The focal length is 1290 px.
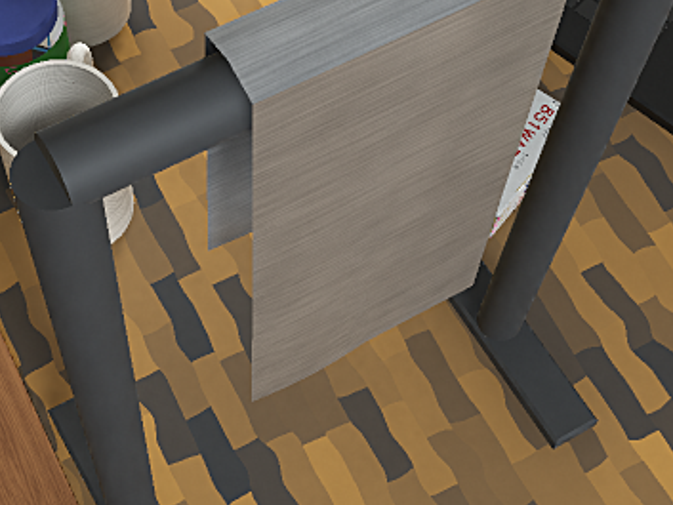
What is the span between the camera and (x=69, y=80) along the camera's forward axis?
0.74 m

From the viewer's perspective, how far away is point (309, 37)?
39.6 cm

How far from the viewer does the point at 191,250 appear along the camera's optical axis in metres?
0.79

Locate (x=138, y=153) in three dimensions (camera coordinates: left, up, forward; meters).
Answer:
(0.059, 0.030, 0.382)

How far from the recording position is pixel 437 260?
22.50 inches

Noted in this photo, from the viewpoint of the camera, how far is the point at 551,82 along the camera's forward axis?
0.87m

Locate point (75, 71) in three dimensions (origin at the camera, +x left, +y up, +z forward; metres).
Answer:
(0.149, 0.104, 0.733)

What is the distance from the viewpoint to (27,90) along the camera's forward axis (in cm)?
73.7

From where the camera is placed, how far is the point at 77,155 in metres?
0.38

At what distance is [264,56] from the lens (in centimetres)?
39.1

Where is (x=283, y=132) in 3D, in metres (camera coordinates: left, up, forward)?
(0.017, 0.038, 0.409)

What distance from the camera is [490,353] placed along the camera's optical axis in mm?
766
